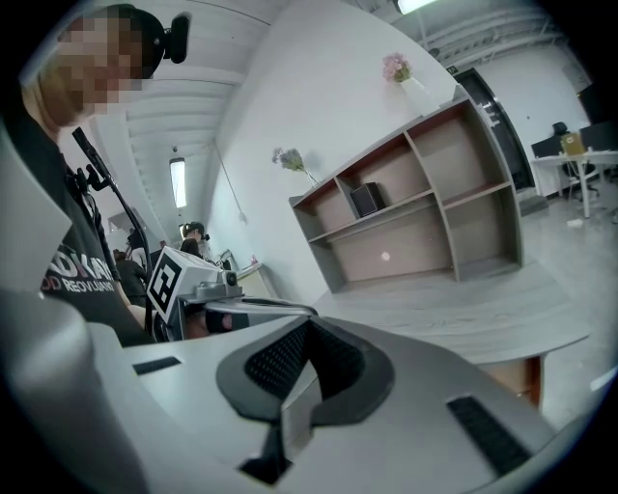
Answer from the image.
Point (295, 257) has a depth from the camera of 108.8 centimetres.
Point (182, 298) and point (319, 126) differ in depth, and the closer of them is point (182, 298).
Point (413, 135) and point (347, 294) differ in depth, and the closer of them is point (413, 135).
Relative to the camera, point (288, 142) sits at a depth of 77.0 centimetres.
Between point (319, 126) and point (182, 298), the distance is 84.0 centimetres.
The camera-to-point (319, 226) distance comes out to 80.2 centimetres.
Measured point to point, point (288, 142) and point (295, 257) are 78.2 centimetres apart.
